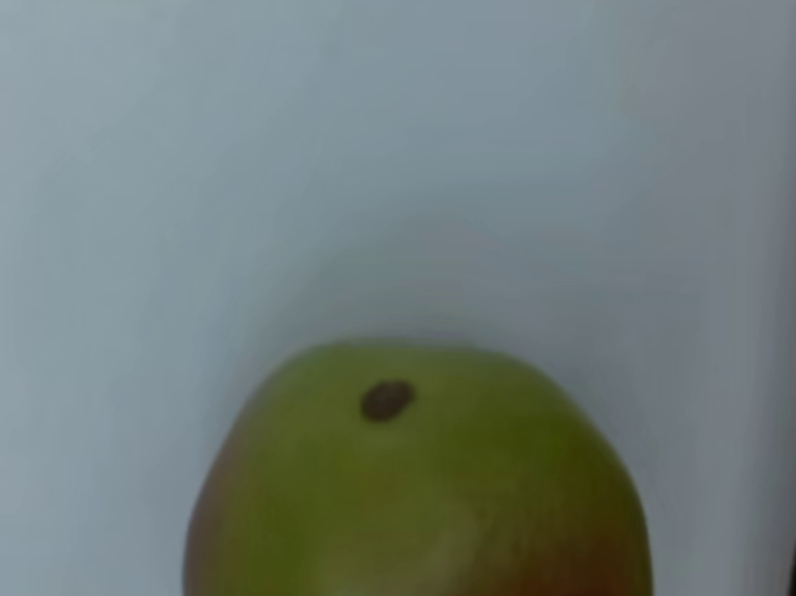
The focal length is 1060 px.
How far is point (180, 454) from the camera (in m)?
0.20
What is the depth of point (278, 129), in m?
0.18
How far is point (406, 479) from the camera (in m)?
0.14
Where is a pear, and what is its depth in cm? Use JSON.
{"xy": [419, 540], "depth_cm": 14.0}
